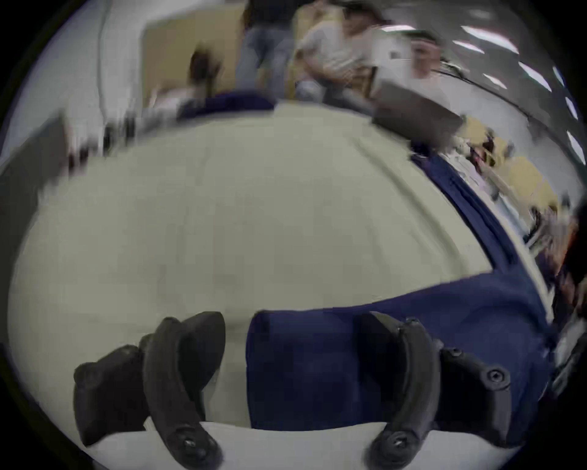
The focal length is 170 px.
Q1. The spot at pixel (354, 101) — depth?
A1. 807 mm

Q2. Please report the distance between the lens and the spot at pixel (428, 121).
A2. 387 mm

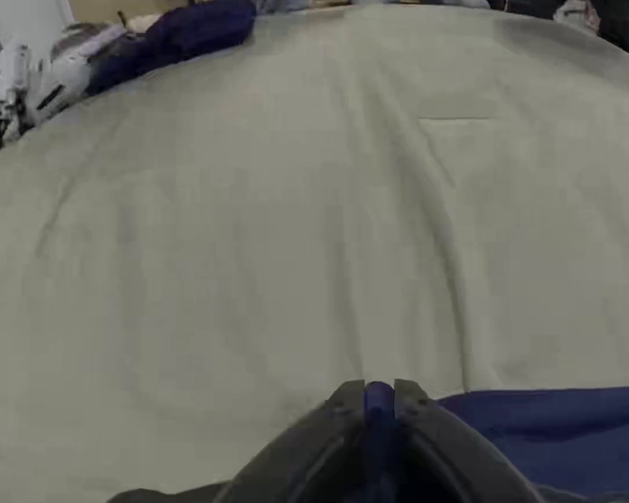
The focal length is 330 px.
Q3. The spot at pixel (483, 369) — depth?
A3. 110 mm

Q4. Please report the distance between the lens and the spot at pixel (163, 247).
A4. 183 mm

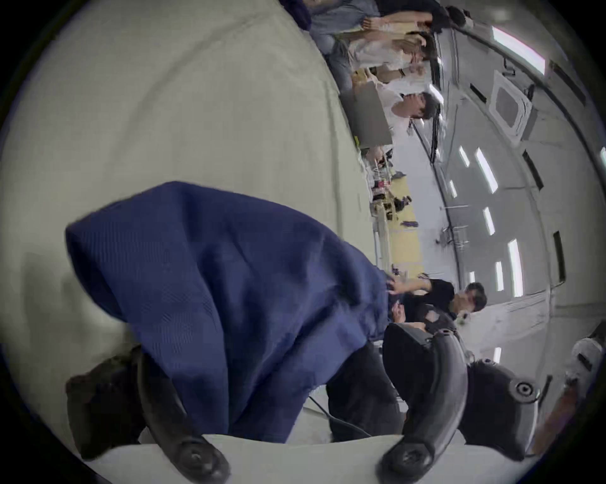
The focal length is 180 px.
Q5. The spot at pixel (421, 202) — depth?
A5. 5389 mm

Q6. Please report the distance between the lens and the spot at pixel (448, 221).
A6. 5423 mm

